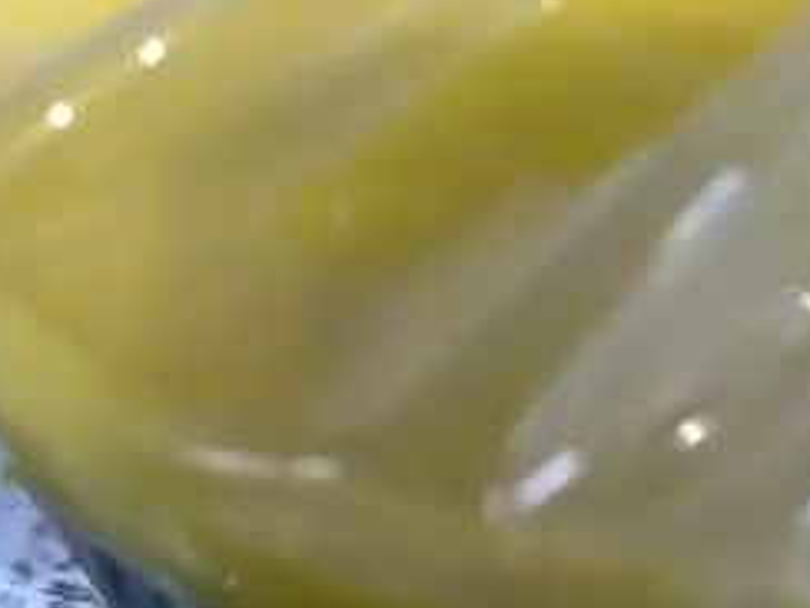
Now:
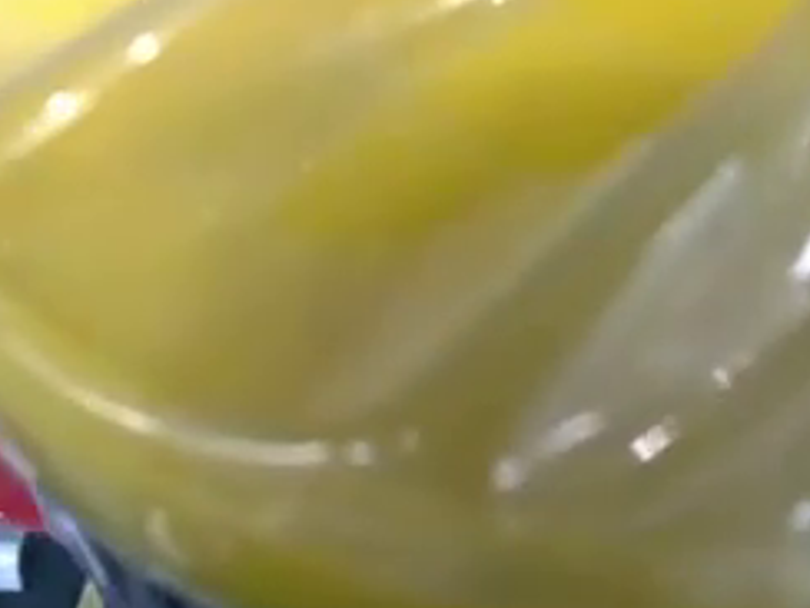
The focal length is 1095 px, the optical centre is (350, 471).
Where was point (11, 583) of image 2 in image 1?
out of view
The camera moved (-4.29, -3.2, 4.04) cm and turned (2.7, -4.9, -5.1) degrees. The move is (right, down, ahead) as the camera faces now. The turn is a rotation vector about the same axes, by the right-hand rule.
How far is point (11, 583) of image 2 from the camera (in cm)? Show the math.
Match in image 1: out of view, so can't triangulate
Depth by eye ≈ 67.7 cm
